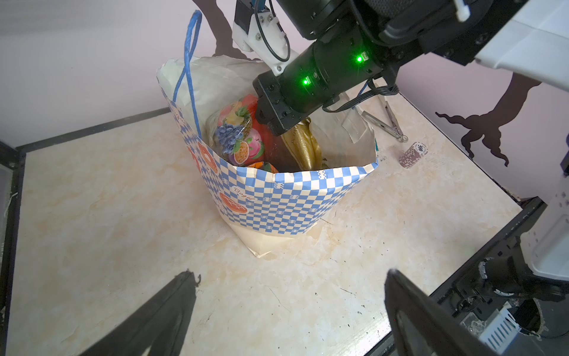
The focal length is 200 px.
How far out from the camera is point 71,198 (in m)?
0.44

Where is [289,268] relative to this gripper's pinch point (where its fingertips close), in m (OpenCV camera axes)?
(0.007, 0.143, 0.325)

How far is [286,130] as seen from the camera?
23.8cm

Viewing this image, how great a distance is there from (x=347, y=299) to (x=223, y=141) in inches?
14.80

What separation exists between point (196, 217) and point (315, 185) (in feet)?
1.09

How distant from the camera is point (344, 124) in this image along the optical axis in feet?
1.13

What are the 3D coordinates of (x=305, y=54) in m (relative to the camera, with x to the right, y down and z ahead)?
(0.020, -0.114, 0.209)

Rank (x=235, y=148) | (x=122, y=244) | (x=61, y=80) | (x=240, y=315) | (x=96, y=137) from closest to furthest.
(x=235, y=148)
(x=240, y=315)
(x=122, y=244)
(x=61, y=80)
(x=96, y=137)

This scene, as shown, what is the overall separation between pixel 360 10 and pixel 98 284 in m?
0.56

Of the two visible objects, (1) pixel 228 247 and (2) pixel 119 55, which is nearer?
(1) pixel 228 247

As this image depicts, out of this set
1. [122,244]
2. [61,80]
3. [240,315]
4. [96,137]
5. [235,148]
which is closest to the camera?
[235,148]

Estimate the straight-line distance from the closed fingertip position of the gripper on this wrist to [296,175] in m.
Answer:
0.14

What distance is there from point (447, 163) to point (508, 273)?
305 millimetres

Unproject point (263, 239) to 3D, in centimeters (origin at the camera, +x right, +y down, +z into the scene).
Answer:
(-4.2, 12.1, 37.0)

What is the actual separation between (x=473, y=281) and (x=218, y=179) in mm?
572

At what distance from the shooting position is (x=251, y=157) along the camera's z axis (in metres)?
0.32

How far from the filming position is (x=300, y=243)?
447mm

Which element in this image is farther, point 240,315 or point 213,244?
point 213,244

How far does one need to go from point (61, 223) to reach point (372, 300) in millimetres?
664

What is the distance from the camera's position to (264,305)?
383 mm

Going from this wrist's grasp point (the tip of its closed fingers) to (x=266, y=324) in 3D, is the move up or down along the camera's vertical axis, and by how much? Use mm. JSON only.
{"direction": "down", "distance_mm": 218}

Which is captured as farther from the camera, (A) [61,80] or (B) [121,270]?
(A) [61,80]

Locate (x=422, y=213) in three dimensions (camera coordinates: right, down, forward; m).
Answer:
(0.353, 0.105, 0.516)

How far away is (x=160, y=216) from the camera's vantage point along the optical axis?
0.44 m

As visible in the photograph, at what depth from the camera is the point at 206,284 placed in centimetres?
38.9

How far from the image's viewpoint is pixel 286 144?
31.0 centimetres

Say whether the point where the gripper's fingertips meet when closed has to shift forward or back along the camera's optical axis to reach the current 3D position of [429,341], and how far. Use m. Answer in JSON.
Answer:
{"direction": "back", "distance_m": 0.028}
